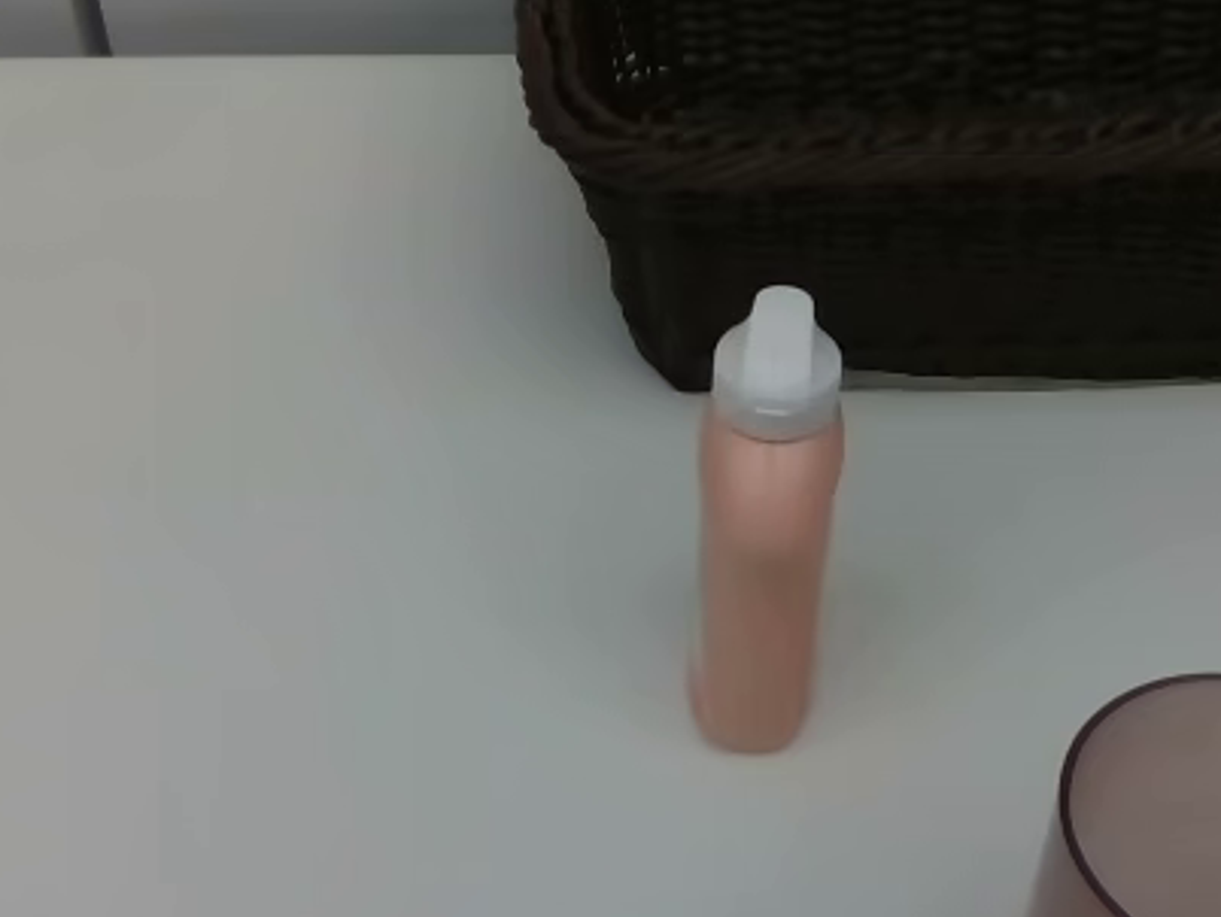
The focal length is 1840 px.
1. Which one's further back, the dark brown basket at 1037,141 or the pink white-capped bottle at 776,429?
The dark brown basket.
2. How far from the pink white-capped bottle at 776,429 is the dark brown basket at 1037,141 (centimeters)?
13 cm.
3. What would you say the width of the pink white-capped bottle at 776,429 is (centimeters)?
3 cm.
